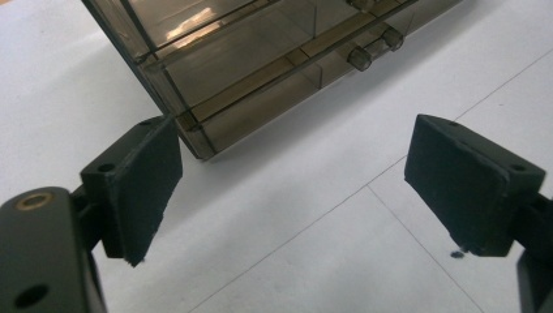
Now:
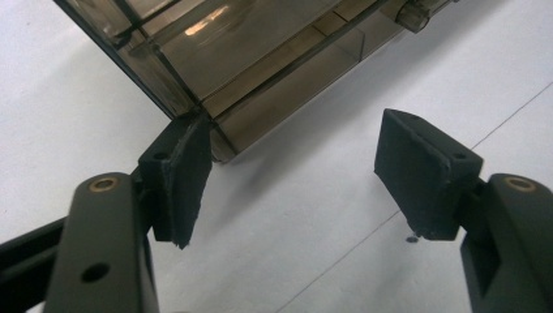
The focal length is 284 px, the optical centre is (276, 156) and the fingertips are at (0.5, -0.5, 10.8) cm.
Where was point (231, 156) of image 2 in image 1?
[211, 154]
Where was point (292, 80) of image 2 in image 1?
[264, 98]
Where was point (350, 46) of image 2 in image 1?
[312, 76]
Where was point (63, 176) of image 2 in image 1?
[65, 163]
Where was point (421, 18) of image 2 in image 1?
[365, 61]
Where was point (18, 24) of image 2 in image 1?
[33, 31]
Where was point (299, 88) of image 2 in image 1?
[269, 105]
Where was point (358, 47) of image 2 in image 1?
[317, 78]
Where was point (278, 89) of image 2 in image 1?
[252, 104]
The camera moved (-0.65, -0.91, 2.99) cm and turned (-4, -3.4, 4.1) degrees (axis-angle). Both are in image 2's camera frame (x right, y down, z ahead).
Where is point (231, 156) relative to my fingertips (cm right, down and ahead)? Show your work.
Match in image 1: (211, 154)
Lens distortion: small
Without the rotation = (211, 154) rotated by (4, 3.4, -4.1) degrees = (228, 138)
Shift in y = 138 - 156 = -18 px
Pixels from centre = 138 - 156 = -18 px
Depth = (focal length * move down - pixels from centre * move ahead) / shift = (284 * (-0.91) - (-18) * 2.99) / (-18) = (-258.44 - (-53.82)) / (-18) = -204.62 / (-18) = 11.4 cm
Right of the camera = (x - centre x) * depth / focal length = (231 - 276) * 11.4 / 284 = -1.8 cm
Down from the camera = (y - centre y) * depth / focal length = (156 - 156) * 11.4 / 284 = 0.0 cm
Offset = (right, down, depth) - fingertips = (-1.8, 0.0, 11.4) - (0.5, -0.5, 10.8) = (-2.3, 0.5, 0.6) cm
If I closed now, would that point be between the fingertips? maybe
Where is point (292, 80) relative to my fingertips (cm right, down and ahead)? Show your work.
Match in image 1: (264, 98)
Lens distortion: small
Without the rotation = (264, 98) rotated by (4, 3.4, -4.1) degrees = (276, 78)
Shift in x = 276 - 292 = -16 px
Pixels from centre = 276 - 276 = 0 px
Depth = (focal length * move right - pixels from centre * move ahead) / shift = (284 * (-0.65) - 0 * 2.99) / (-16) = (-184.6 - 0) / (-16) = -184.6 / (-16) = 11.5 cm
Right of the camera = (x - centre x) * depth / focal length = (292 - 276) * 11.5 / 284 = 0.6 cm
Down from the camera = (y - centre y) * depth / focal length = (80 - 156) * 11.5 / 284 = -3.1 cm
Offset = (right, down, depth) - fingertips = (0.6, -3.1, 11.5) - (0.5, -0.5, 10.8) = (0.1, -2.6, 0.7) cm
If I closed now, would that point be between the fingertips? no
